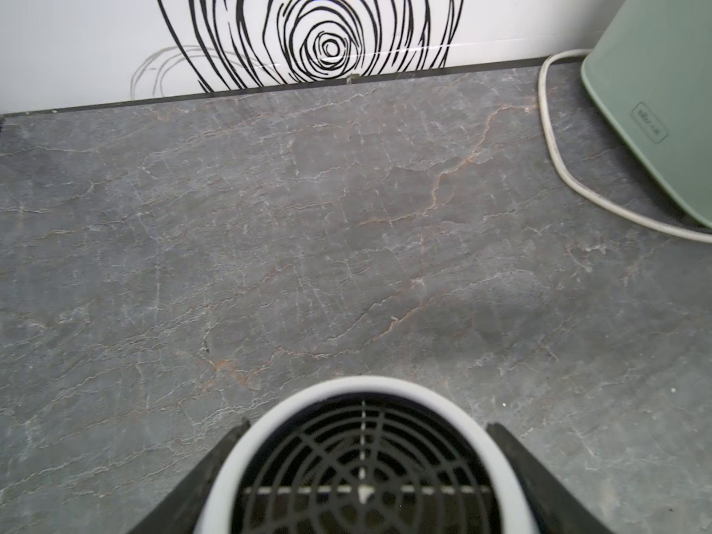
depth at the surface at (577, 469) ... 22 centimetres
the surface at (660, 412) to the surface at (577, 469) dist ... 8 centimetres
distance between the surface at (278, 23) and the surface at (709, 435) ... 52 centimetres
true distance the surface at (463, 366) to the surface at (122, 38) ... 46 centimetres
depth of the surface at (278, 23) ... 33 centimetres
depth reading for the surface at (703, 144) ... 24 centimetres
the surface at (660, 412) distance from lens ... 23 centimetres
